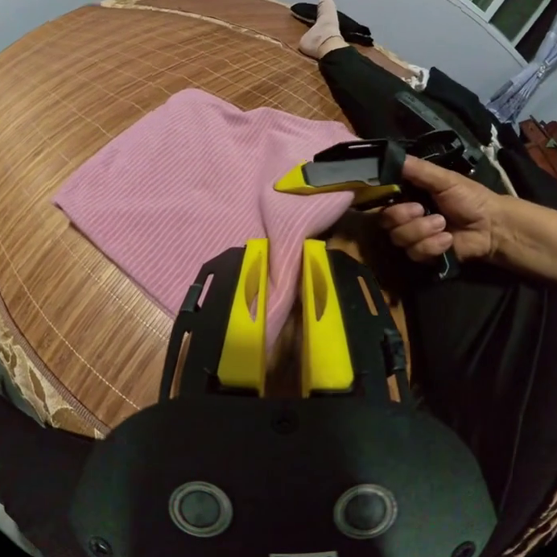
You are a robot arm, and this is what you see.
Range to the point at (104,299), in inches? 7.7 in, roughly.
How far from the camera would you say the point at (471,376) is, in inches? About 7.4 in from the camera.
Note to self: check how much farther the point at (129,96) is from the camera than the point at (270,423). Measure in inches. Something like 8.4 in.
How far would I have to move to get from the point at (113,214) to the point at (129,96) in a straight line, in inches? About 10.5 in, straight-line.
At what distance from the camera does the point at (418,84) appear, in inches? That's 15.5 in.
Along the viewing direction, how far away is the point at (113,214), in inches? The depth is 8.1 in.
Say the depth of the point at (105,137). Measure in inches. About 9.3 in.
Any idea how far the point at (418,84) is from the point at (105,137), in inches? approx 29.0 in
